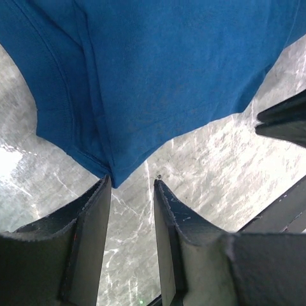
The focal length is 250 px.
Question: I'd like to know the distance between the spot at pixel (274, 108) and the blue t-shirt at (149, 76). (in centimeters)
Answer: 11.7

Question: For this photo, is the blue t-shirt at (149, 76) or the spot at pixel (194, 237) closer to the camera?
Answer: spot at pixel (194, 237)

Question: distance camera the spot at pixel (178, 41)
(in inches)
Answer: 6.8

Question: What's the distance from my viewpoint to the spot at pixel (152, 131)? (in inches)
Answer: 7.8

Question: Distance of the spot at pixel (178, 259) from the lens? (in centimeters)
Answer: 5.6

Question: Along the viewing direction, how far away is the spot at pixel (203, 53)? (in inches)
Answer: 7.3

